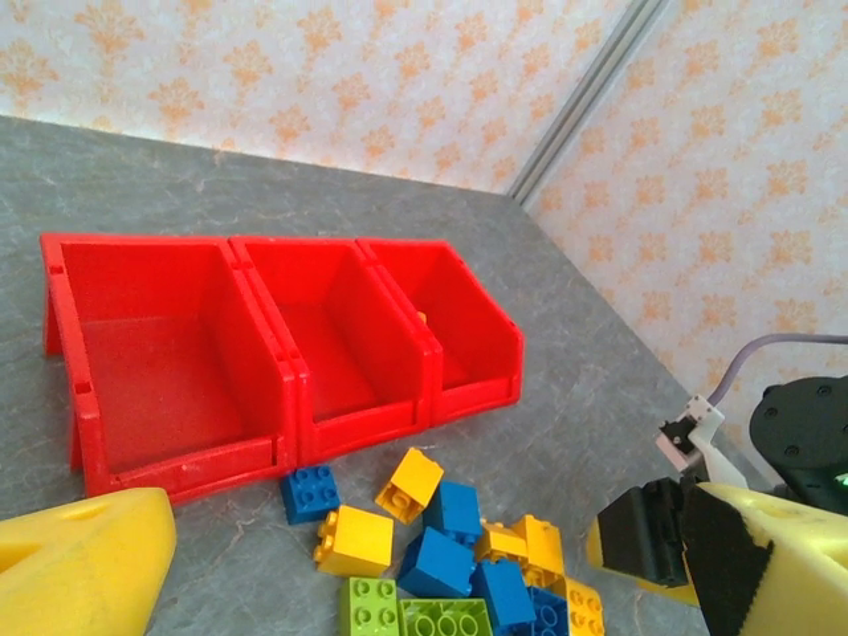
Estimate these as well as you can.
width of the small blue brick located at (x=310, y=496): 1.4 in.
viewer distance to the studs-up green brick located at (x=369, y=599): 12.5 in.
